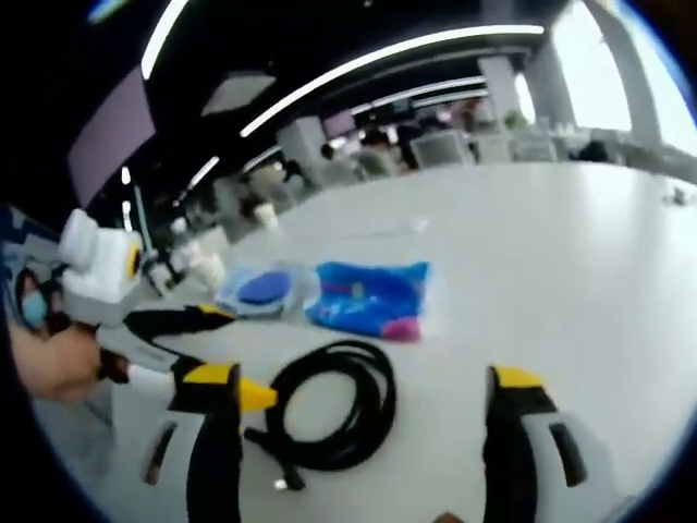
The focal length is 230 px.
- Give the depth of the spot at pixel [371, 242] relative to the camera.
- The spot at pixel [371, 242] sits about 39.1 cm away.
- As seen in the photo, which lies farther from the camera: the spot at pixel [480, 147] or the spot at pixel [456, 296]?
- The spot at pixel [480, 147] is more distant.
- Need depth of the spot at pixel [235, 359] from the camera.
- Somewhere near 22.7 cm.
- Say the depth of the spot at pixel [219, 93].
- That's 204.2 cm.
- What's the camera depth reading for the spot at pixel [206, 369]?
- Around 8.1 cm.
